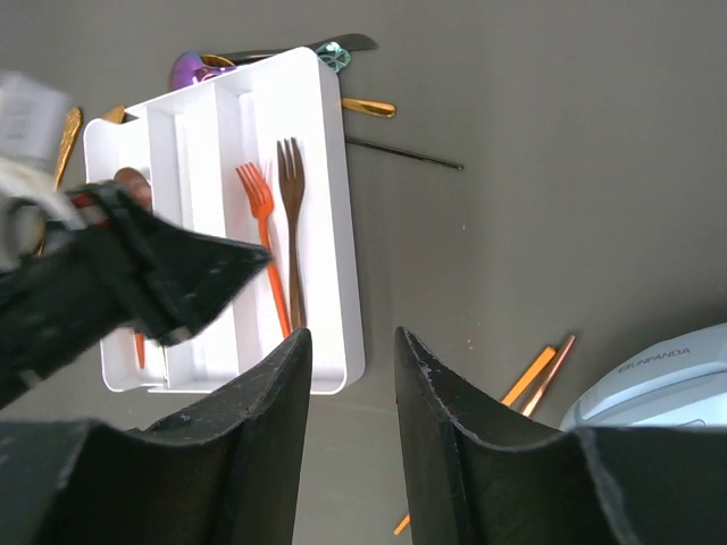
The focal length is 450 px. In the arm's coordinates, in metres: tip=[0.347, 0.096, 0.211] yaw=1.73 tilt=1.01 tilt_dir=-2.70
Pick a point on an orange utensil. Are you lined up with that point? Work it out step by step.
Orange utensil: at (253, 182)
Spot straight below the gripper: (463, 321)
Offset right in the picture ≈ -0.175 m
Offset up in the picture ≈ 0.118 m
Picture right, in the arm's axes = (cos(yaw), sin(yaw)) = (cos(1.73), sin(1.73)) = (-0.159, 0.987)
Picture up, in the arm's axes = (-sin(yaw), cos(yaw)) = (-0.987, -0.159)
Move = offset right × picture right + offset up × picture up = -0.175 × (-0.159, 0.987) + 0.118 × (-0.987, -0.159) = (-0.089, -0.191) m
Goal = tip + move = (0.347, 0.096) + (-0.089, -0.191) = (0.258, -0.095) m
Distance to move = √((-0.089)² + (-0.191)²) = 0.211 m
Lined up (within 0.02 m)? 0.211 ≥ 0.02, so no
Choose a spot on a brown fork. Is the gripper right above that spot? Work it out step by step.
Brown fork: at (291, 175)
Spot straight below the gripper: (463, 321)
Offset right in the picture ≈ -0.140 m
Offset up in the picture ≈ 0.121 m
Picture right, in the arm's axes = (cos(yaw), sin(yaw)) = (cos(1.73), sin(1.73)) = (-0.159, 0.987)
Picture up, in the arm's axes = (-sin(yaw), cos(yaw)) = (-0.987, -0.159)
Move = offset right × picture right + offset up × picture up = -0.140 × (-0.159, 0.987) + 0.121 × (-0.987, -0.159) = (-0.097, -0.157) m
Goal = tip + move = (0.347, 0.096) + (-0.097, -0.157) = (0.250, -0.061) m
Distance to move = √((-0.097)² + (-0.157)²) = 0.185 m
Lined up (within 0.02 m)? 0.185 ≥ 0.02, so no
